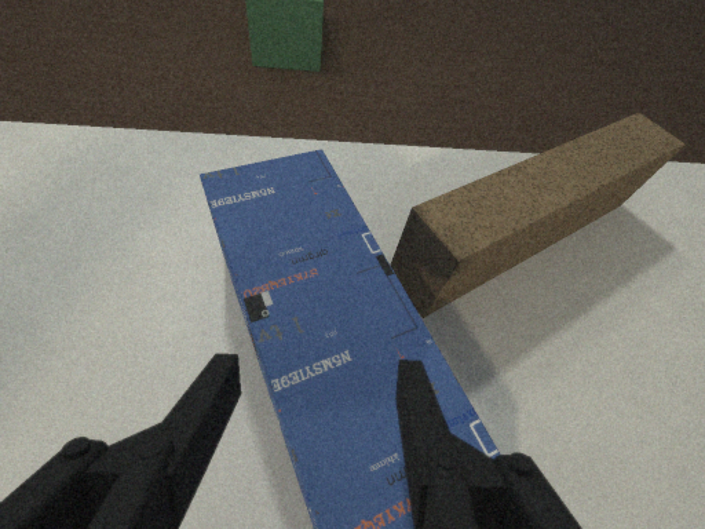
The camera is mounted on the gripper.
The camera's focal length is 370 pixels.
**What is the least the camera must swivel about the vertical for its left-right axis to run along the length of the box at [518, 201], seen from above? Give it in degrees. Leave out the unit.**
32

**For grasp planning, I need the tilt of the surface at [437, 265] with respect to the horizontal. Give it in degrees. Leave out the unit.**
90

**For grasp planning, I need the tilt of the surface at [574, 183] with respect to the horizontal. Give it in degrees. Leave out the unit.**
0

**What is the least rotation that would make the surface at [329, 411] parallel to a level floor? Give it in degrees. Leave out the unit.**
0

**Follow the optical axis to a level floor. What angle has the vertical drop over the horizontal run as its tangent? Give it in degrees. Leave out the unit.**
56

